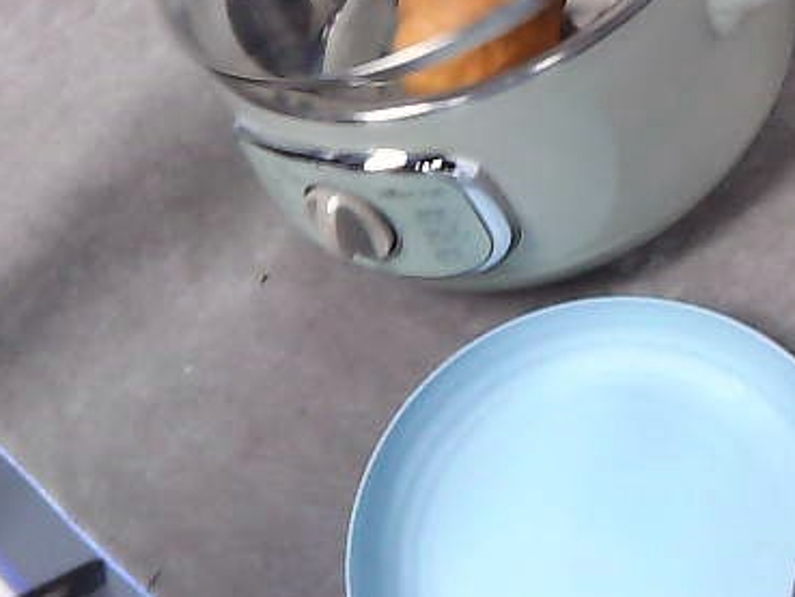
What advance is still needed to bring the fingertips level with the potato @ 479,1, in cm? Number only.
30.0
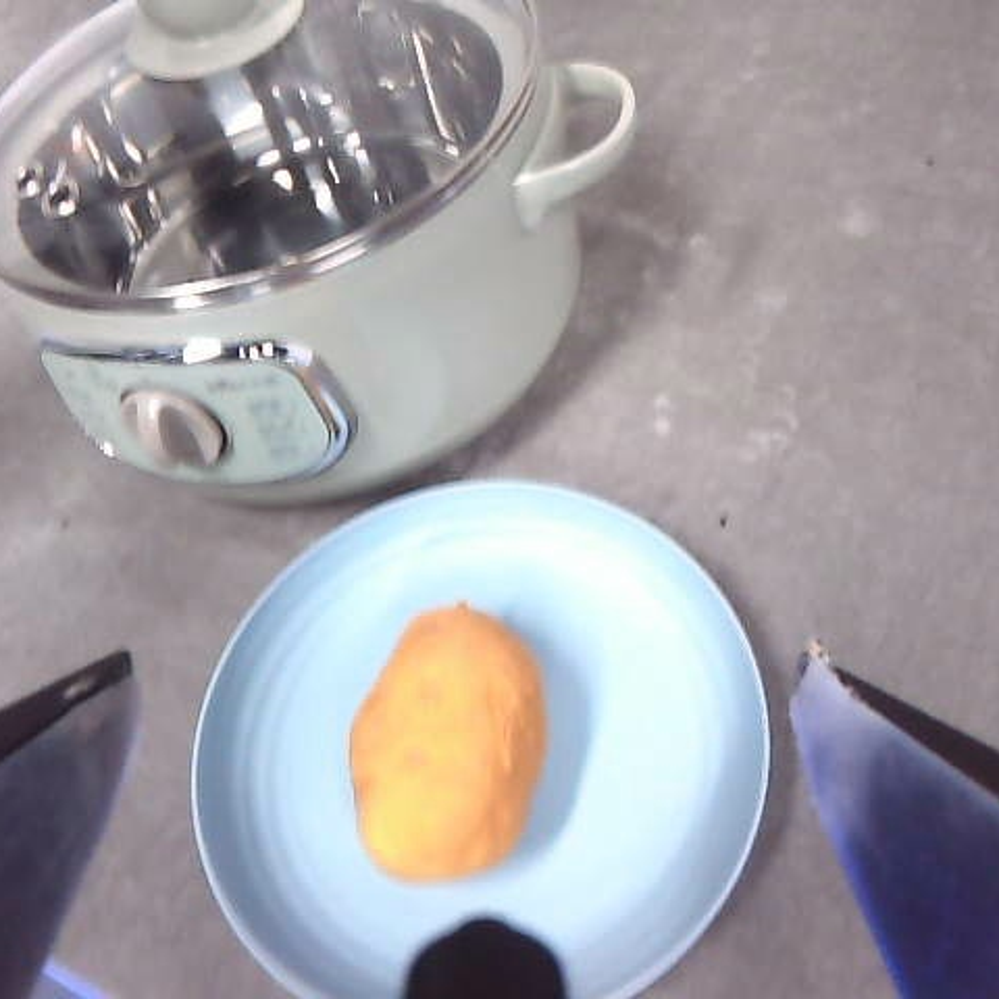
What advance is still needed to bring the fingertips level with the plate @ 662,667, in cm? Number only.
18.4
